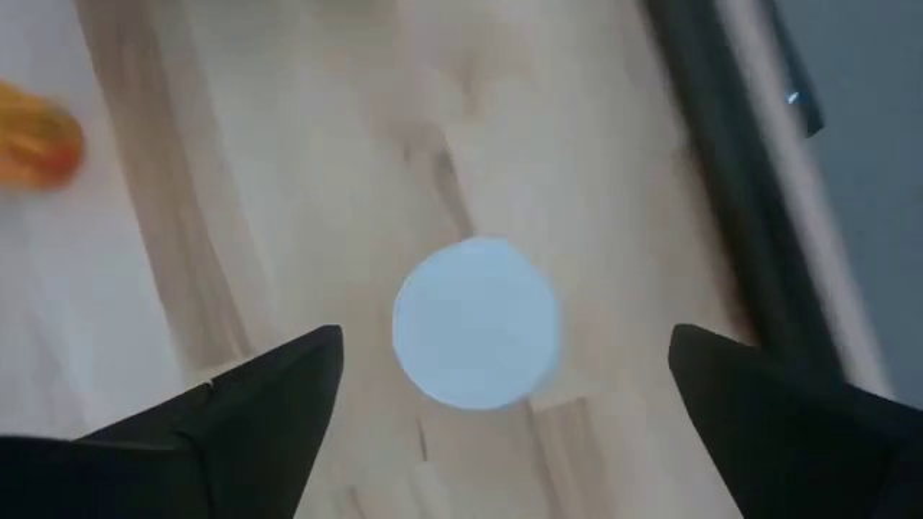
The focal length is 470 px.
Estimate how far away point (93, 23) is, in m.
0.196
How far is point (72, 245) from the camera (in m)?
0.192
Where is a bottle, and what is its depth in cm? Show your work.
Location: (39, 130)
Opposite edges: (41, 97), (41, 189)
Size in pixels = 189 - 97 = 92 px
True size: about 3.6 cm
Depth = focal length * true size / size in pixels = 470 * 3.6 / 92 = 18.4 cm
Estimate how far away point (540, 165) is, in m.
0.193
